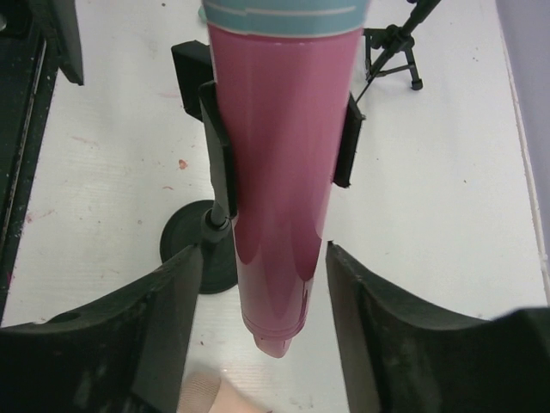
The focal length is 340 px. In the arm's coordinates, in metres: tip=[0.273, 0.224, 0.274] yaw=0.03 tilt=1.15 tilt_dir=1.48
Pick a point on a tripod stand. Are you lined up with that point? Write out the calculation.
Tripod stand: at (394, 39)
Spot straight below the gripper: (263, 253)
Error right in the image ≈ 0.208 m
Error up in the image ≈ 0.298 m
Image right, in the arm's axes = (cos(yaw), sin(yaw)) = (cos(0.03), sin(0.03)) = (1.000, 0.030)
Image up, in the arm's axes = (-sin(yaw), cos(yaw)) = (-0.030, 1.000)
Move = error right × image right + error up × image up = 0.208 × (1.000, 0.030) + 0.298 × (-0.030, 1.000) = (0.199, 0.304) m
Goal = tip + move = (0.273, 0.224) + (0.199, 0.304) = (0.472, 0.528) m
Distance to move = √(0.199² + 0.304²) = 0.363 m
Lined up (within 0.02 m)? 0.363 ≥ 0.02, so no
